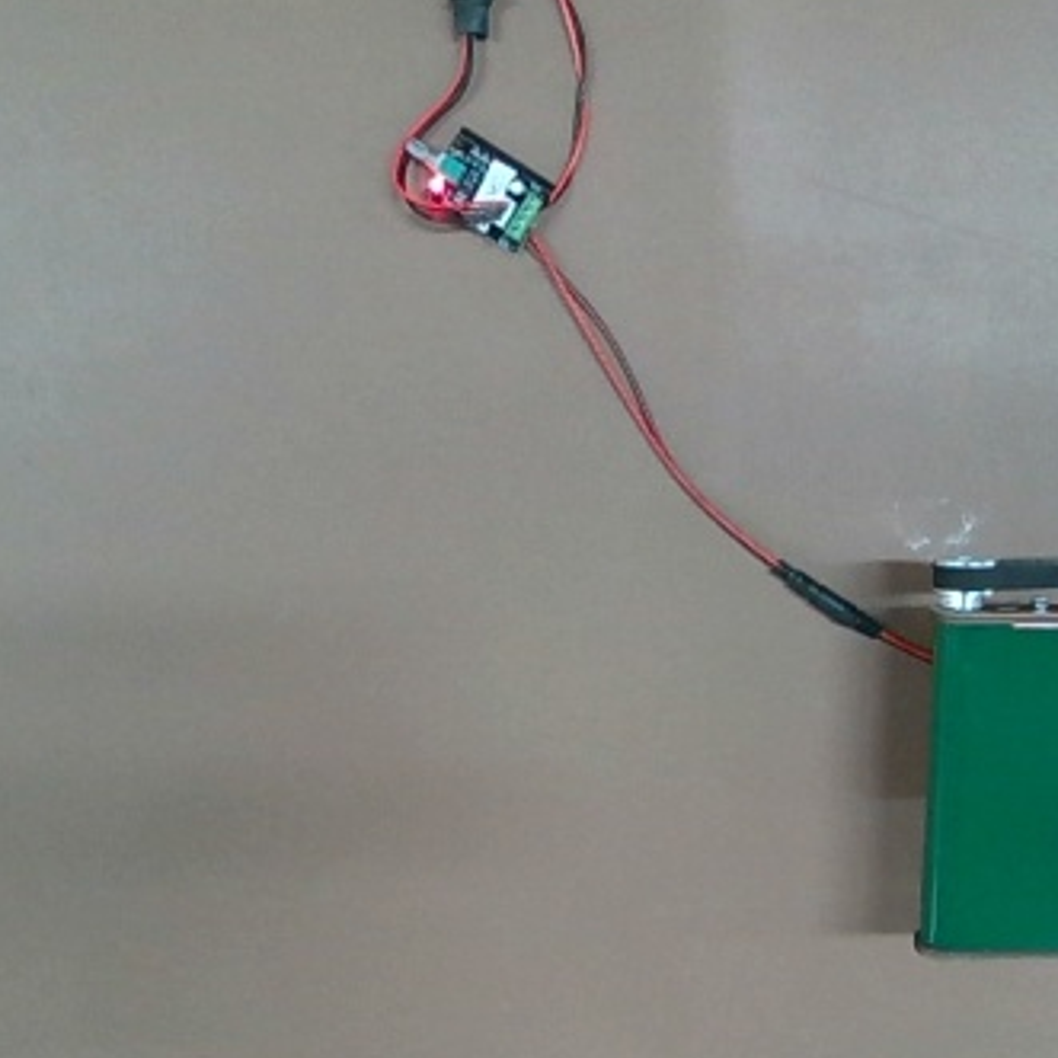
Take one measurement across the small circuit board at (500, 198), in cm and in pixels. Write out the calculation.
Actual size ≈ 5.1 cm
Edge pixels: (438, 158), (535, 220)
Apparent size = √((535 - 438)² + (220 - 158)²) = 115 px
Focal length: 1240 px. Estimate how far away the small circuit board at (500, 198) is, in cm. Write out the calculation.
Depth = focal length · actual size / apparent size = 1240 · 5.1 / 115 = 55.0 cm
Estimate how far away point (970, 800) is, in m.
0.55
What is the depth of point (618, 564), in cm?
59.3
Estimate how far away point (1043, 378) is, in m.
0.58
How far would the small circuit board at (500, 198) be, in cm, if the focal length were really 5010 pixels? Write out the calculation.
Depth = focal length · actual size / apparent size = 5010 · 5.1 / 115 = 222.2 cm
